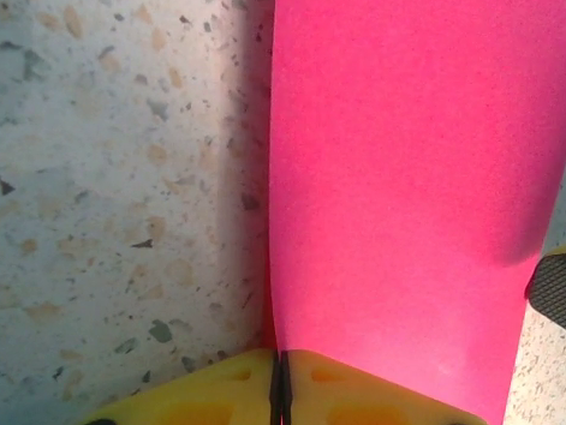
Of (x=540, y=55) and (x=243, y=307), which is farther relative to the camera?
(x=540, y=55)

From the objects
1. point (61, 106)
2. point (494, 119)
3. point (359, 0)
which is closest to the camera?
point (61, 106)

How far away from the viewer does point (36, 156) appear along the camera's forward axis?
0.059 metres

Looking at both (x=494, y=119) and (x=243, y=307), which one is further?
(x=494, y=119)

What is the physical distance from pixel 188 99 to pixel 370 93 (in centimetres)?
3.6

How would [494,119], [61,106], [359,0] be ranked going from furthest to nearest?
[494,119] > [359,0] > [61,106]

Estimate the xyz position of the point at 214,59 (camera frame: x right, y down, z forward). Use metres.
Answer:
(-0.011, -0.024, 0.071)

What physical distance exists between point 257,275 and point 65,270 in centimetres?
3.4

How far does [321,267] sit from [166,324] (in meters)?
0.031

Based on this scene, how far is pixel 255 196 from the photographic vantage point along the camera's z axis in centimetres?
8.3

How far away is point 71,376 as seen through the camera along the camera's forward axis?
7.0cm

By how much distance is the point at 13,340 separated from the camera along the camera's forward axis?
64mm

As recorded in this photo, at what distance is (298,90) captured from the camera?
0.079 m

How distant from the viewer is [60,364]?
0.226 ft

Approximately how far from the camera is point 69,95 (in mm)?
60

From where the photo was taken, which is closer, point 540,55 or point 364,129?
point 364,129

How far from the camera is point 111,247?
69mm

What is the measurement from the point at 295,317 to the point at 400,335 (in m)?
0.036

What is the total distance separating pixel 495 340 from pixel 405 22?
0.357ft

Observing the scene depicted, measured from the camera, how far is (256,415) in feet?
0.214

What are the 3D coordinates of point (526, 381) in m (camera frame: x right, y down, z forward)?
(0.099, 0.069, 0.193)

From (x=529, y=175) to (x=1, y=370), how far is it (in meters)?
0.139

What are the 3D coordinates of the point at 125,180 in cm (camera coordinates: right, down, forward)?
(-2.3, -0.5, 6.8)
